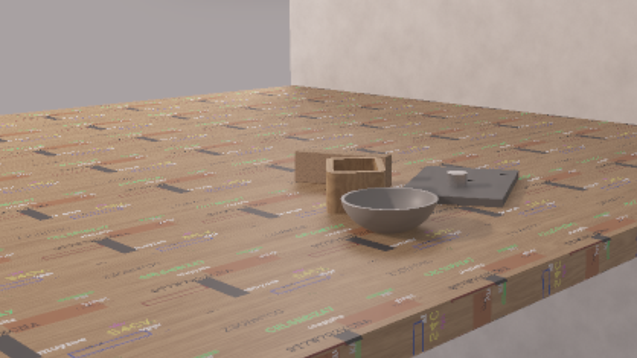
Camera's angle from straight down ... 78°
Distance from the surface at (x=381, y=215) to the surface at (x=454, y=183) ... 182mm
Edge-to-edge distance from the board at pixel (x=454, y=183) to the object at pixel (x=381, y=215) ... 58mm
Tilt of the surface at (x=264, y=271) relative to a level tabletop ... 0°
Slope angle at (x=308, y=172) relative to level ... 90°
